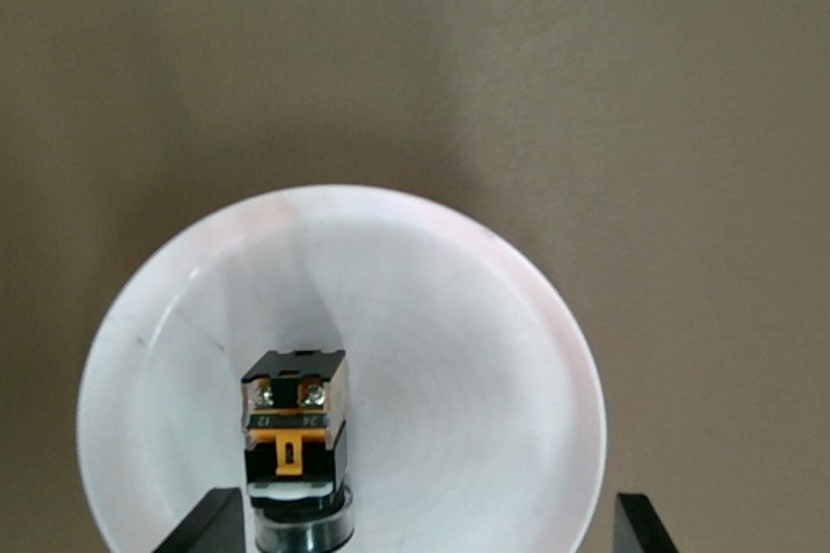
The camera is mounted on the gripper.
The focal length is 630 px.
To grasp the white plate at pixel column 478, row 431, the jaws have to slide right.
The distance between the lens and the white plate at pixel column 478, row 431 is 0.24 m.
